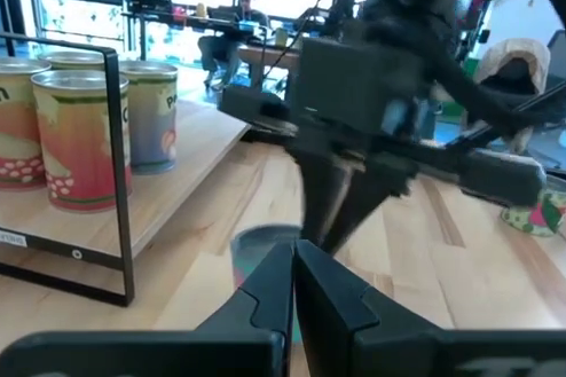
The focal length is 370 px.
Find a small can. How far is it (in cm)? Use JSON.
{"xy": [71, 95], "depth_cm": 25.6}
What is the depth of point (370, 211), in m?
0.211
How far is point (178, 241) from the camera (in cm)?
35.5
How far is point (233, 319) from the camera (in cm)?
6.2
